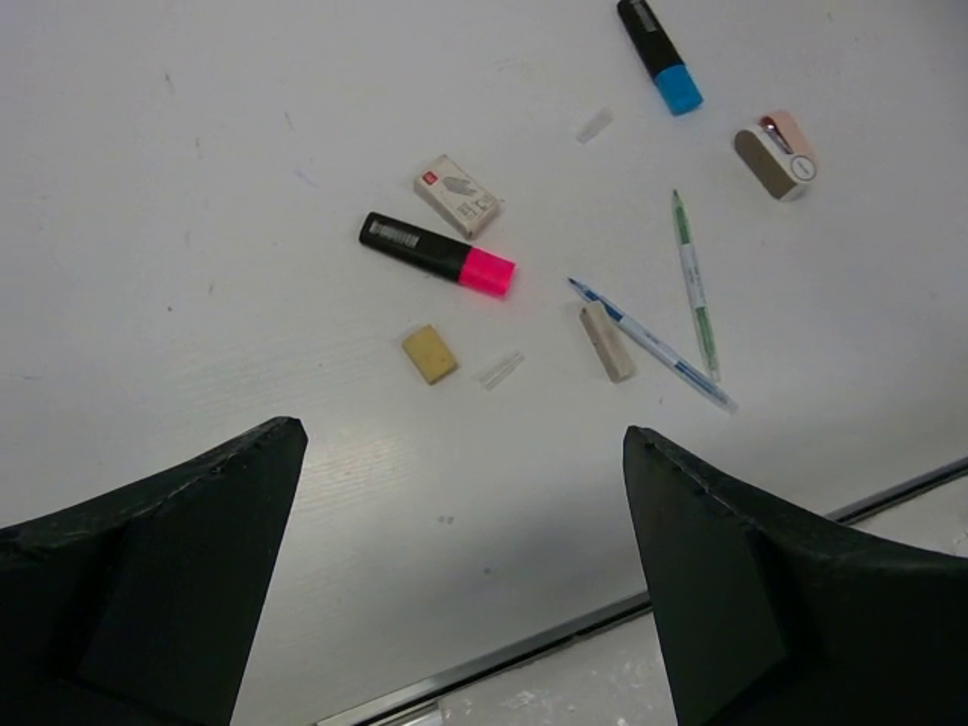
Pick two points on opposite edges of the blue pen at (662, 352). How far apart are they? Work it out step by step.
True size ≈ 14.7 cm
Opposite edges: (569, 278), (735, 410)
Size in pixels = √((735 − 569)² + (410 − 278)²) = 212 px
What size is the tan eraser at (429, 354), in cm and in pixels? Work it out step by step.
True size ≈ 3.3 cm
Opposite edges: (415, 333), (444, 375)
Size in pixels = √((444 − 415)² + (375 − 333)²) = 51 px
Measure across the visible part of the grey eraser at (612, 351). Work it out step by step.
True size ≈ 5.5 cm
Opposite edges: (589, 304), (626, 379)
Size in pixels = √((626 − 589)² + (379 − 304)²) = 84 px
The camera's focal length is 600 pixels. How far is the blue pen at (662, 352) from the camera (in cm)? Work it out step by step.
Depth = focal length × true size / size in pixels = 600 × 14.7 / 212 = 41.6 cm
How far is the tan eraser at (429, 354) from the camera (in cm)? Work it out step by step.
Depth = focal length × true size / size in pixels = 600 × 3.3 / 51 = 38.8 cm
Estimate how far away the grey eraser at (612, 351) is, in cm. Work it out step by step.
Depth = focal length × true size / size in pixels = 600 × 5.5 / 84 = 39.3 cm
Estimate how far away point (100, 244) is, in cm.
38.1
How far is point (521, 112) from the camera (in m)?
0.441
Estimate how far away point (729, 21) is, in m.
0.484
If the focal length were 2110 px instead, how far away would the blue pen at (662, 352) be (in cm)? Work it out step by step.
Depth = focal length × true size / size in pixels = 2110 × 14.7 / 212 = 146.3 cm
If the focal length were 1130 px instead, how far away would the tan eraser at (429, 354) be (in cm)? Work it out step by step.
Depth = focal length × true size / size in pixels = 1130 × 3.3 / 51 = 73.1 cm
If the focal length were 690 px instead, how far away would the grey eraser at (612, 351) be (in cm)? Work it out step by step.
Depth = focal length × true size / size in pixels = 690 × 5.5 / 84 = 45.2 cm
